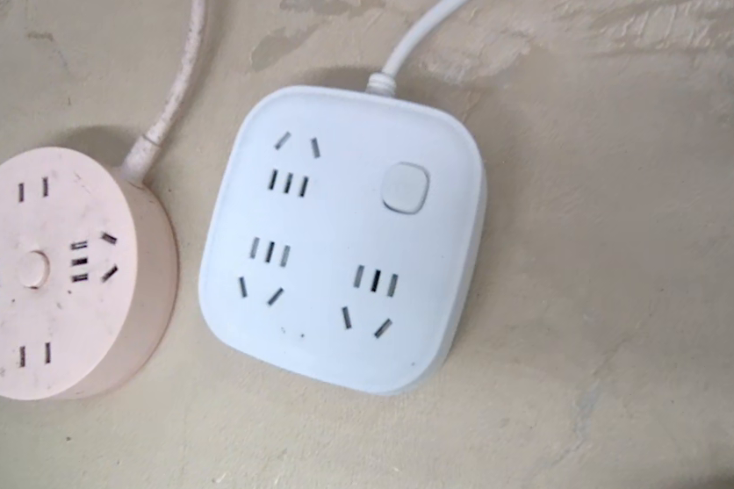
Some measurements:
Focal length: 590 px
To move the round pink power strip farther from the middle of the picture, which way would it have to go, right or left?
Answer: Left
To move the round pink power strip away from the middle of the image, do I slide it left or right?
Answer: Left
